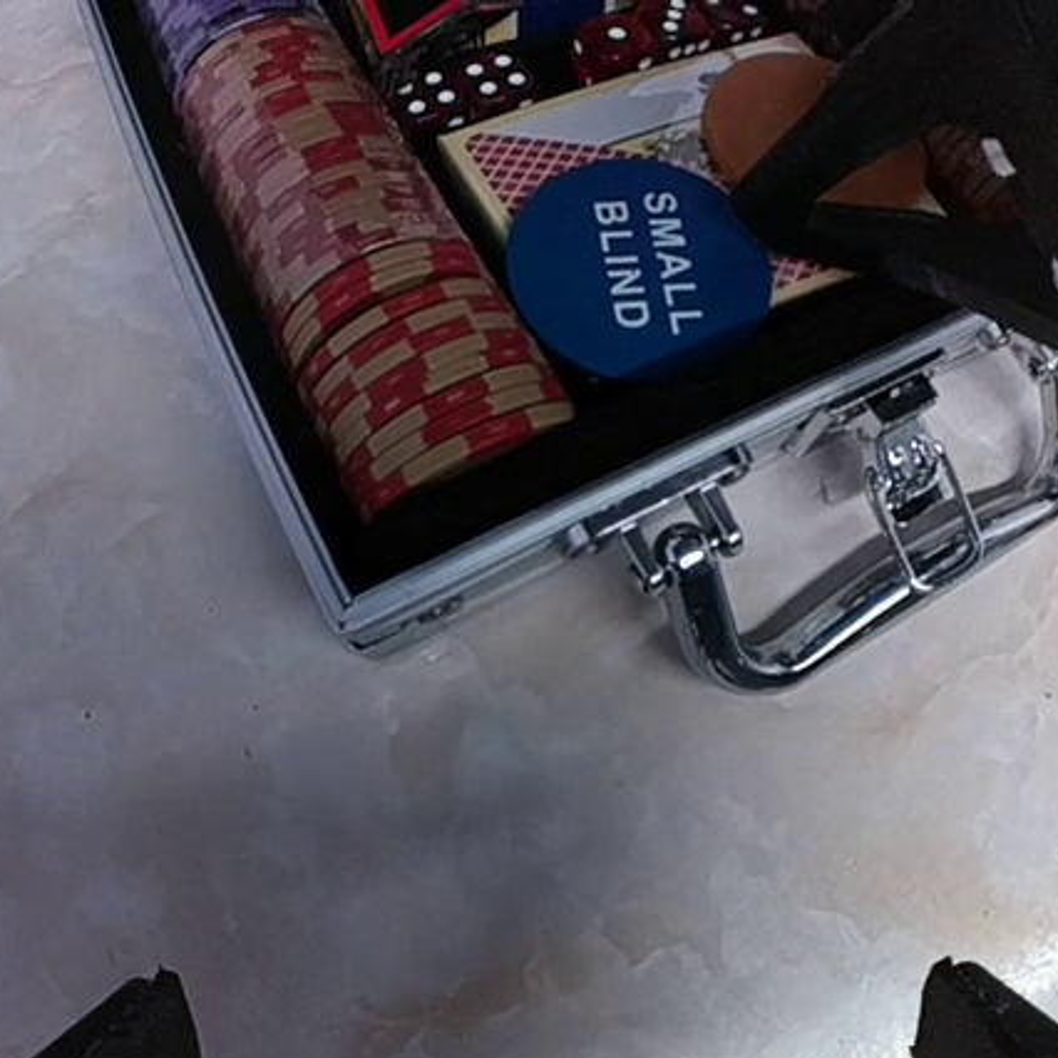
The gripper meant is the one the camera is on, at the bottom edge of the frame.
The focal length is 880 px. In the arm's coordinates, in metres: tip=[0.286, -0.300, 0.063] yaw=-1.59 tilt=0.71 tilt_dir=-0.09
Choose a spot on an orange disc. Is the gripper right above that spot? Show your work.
Orange disc: pixel (756, 100)
Where the gripper would land: (532, 957)
Error right in the image ~ 0.047 m
Error up in the image ~ 0.160 m
Image right, in the arm's axes = (cos(yaw), sin(yaw)) = (cos(-1.59), sin(-1.59)) = (-0.019, -1.000)
Image up, in the arm's axes = (-sin(yaw), cos(yaw)) = (1.000, -0.019)
Move = error right * image right + error up * image up = 0.047 * (-0.019, -1.000) + 0.160 * (1.000, -0.019) = (0.159, -0.050) m
Goal = tip + move = (0.286, -0.300) + (0.159, -0.050) = (0.445, -0.350) m
Distance to move = sqrt(0.159**2 + (-0.050)**2) = 0.167 m
Lined up (within 0.02 m)? 0.167 >= 0.02, so no
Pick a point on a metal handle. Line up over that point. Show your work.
Metal handle: pixel (927, 560)
Where the gripper would land: (532, 957)
Error right in the image ~ 0.075 m
Error up in the image ~ 0.069 m
Image right, in the arm's axes = (cos(yaw), sin(yaw)) = (cos(-1.59), sin(-1.59)) = (-0.019, -1.000)
Image up, in the arm's axes = (-sin(yaw), cos(yaw)) = (1.000, -0.019)
Move = error right * image right + error up * image up = 0.075 * (-0.019, -1.000) + 0.069 * (1.000, -0.019) = (0.068, -0.076) m
Goal = tip + move = (0.286, -0.300) + (0.068, -0.076) = (0.354, -0.376) m
Distance to move = sqrt(0.068**2 + (-0.076)**2) = 0.102 m
Lined up before moving (within 0.02 m)? 0.102 >= 0.02, so no
